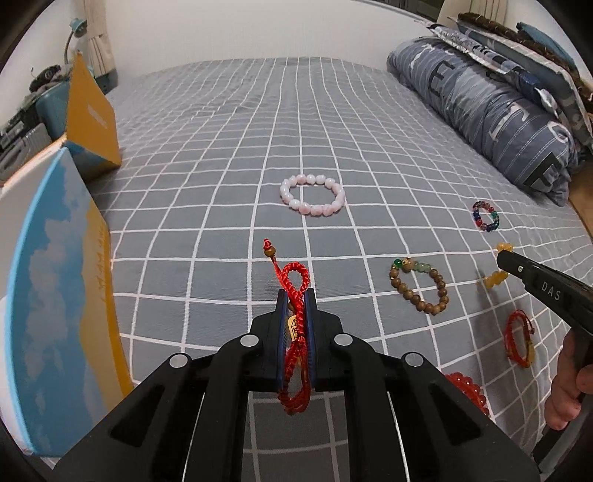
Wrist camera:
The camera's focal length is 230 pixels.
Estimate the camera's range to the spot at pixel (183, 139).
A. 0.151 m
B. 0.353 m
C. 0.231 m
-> B
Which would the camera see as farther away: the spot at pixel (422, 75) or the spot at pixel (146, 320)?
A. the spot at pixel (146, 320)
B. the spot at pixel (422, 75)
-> B
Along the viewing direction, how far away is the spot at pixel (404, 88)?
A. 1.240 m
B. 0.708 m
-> B
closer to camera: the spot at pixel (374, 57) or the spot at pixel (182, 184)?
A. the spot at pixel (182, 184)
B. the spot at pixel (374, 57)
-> A
